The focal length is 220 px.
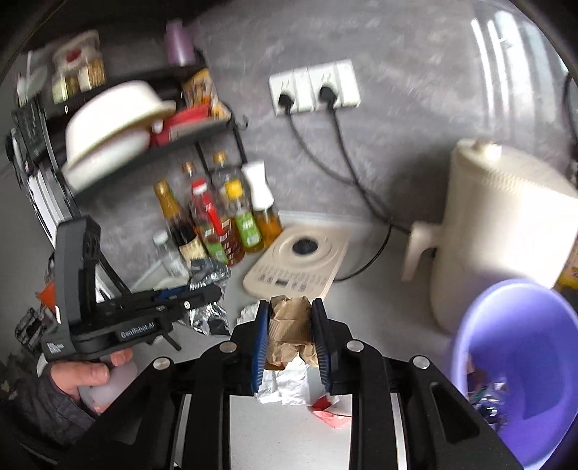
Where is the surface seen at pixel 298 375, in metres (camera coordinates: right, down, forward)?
(0.013, 0.170, 0.260)

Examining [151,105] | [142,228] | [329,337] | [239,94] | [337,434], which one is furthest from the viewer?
[142,228]

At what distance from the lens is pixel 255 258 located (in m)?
0.535

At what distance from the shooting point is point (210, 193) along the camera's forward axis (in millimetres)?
454

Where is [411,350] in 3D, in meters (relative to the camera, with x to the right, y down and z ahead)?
(0.181, 0.152, 0.268)

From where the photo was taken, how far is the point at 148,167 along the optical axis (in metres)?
0.441

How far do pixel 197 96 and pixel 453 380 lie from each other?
25.63 inches

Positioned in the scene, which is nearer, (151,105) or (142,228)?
(151,105)

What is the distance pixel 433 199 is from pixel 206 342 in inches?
20.19

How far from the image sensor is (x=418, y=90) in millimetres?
259

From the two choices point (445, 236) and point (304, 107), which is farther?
point (304, 107)

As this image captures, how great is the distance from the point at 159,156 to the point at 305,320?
14.33 inches

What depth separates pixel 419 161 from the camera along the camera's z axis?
339mm

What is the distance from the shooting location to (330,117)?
0.371 meters

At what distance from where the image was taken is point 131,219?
0.432 m

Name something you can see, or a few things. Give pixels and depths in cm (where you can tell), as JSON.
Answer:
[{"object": "red scrap", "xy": [330, 416], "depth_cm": 20.4}, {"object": "purple bin", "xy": [520, 362]}, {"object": "crumpled brown paper", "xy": [289, 333], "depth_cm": 10.9}, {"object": "shelf rack", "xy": [158, 152], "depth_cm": 30.5}]

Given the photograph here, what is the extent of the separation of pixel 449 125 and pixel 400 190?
172mm

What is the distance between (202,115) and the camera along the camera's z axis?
380 mm
